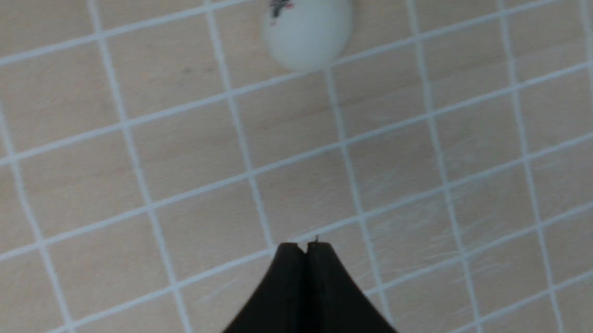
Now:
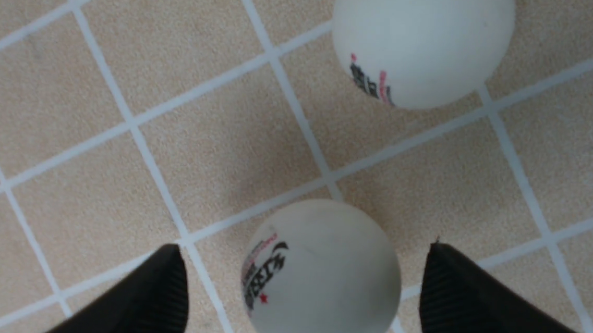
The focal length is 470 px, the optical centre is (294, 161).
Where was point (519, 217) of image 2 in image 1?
[396, 24]
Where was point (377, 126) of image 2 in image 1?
out of view
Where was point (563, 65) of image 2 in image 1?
out of view
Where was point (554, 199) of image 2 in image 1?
[413, 17]
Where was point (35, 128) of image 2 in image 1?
out of view
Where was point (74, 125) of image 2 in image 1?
out of view
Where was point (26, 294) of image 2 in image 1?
[65, 33]
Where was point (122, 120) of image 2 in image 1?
out of view
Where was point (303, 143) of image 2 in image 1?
out of view
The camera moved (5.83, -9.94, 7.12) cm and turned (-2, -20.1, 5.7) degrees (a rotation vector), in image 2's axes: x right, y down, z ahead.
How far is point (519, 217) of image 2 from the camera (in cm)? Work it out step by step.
Same point in image 1: (396, 24)
Lens distortion: small
Corrected for the turn = (396, 24) rotated by (2, 20.1, -5.7) degrees = (575, -37)
Disparity in y = -37 - 217 = -254 px
Pixels from centre = -37 - 161 = -198 px
Depth = (focal length × move down - pixels from centre × move ahead) / disparity = (470 × (-9.94) - (-198) × 7.12) / (-254) = (-4671.8 - (-1409.76)) / (-254) = -3262.04 / (-254) = 12.8 cm
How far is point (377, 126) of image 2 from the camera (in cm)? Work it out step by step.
Same point in image 1: out of view, so can't triangulate
Estimated depth ≈ 13.2 cm
